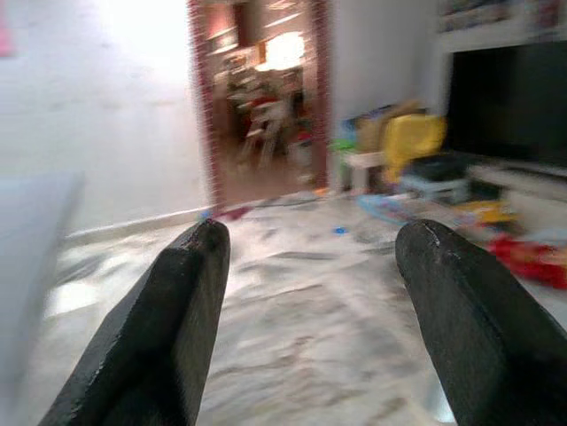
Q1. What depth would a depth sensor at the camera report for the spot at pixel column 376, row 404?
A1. 99.5 cm

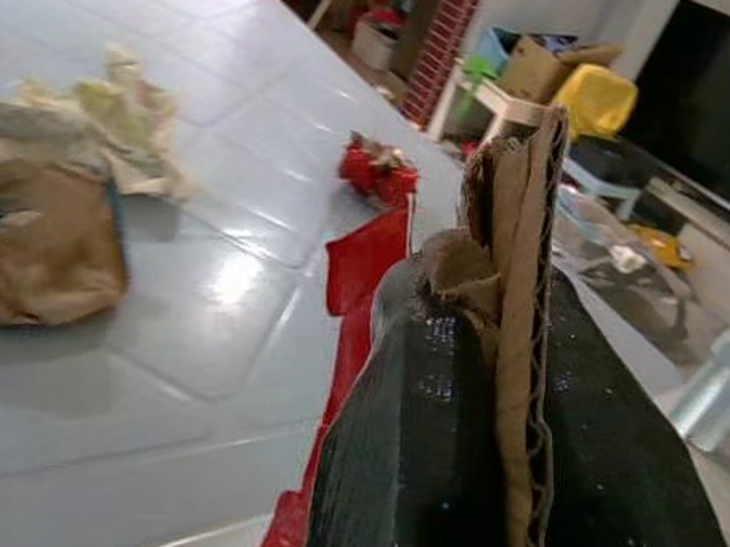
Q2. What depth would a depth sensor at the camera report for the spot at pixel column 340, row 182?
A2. 48.2 cm

